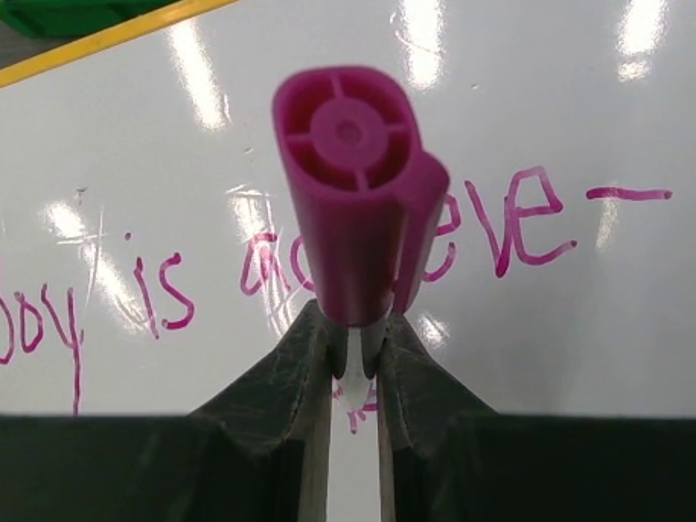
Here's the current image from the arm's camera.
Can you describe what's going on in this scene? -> A gripper with two dark fingers is holding a purple marker above a glossy white board. Handwriting in a similar purple colour runs across the board, partly hidden by the marker. A yellow edge and part of something green show in the upper left.
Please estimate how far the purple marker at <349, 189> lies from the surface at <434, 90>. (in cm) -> 12 cm
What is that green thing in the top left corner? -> It's a green object, only partly in view, just beyond a yellow edge.
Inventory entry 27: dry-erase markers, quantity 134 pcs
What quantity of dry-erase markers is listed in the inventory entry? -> 134 pcs
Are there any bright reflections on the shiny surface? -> Yes, several white glare streaks.
